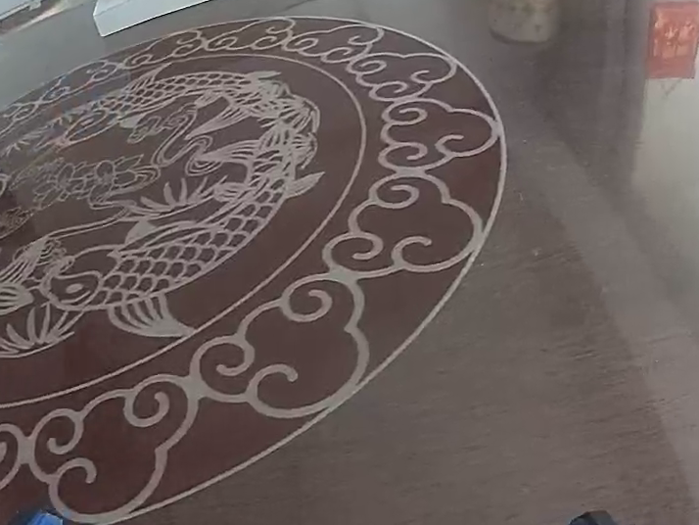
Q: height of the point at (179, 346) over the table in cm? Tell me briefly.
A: It's 0.0 centimetres up.
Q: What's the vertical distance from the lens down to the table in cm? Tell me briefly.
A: The camera is at 14.3 centimetres.
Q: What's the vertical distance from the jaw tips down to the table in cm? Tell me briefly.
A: The tips are 2.0 centimetres up.
